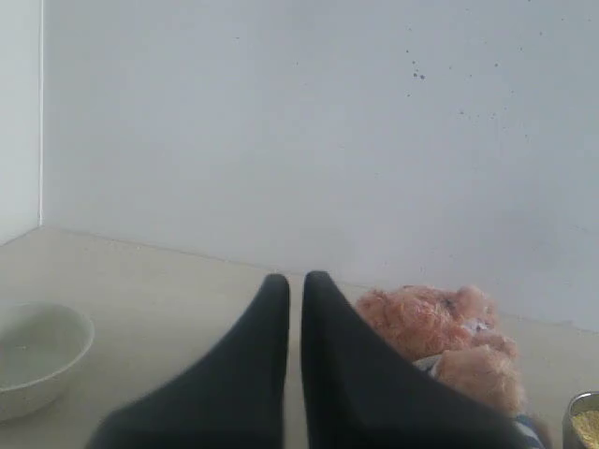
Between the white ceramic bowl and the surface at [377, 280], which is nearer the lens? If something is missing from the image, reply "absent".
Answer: The white ceramic bowl
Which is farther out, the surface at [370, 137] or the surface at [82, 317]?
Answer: The surface at [370, 137]
